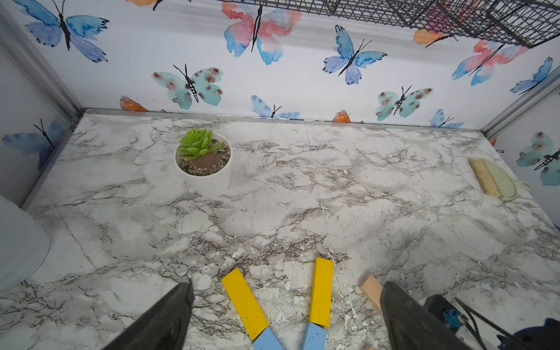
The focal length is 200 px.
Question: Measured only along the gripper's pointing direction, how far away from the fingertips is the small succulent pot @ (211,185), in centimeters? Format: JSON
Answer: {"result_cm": 23.2}

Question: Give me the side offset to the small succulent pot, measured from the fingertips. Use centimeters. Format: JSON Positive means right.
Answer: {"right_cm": -12.2}

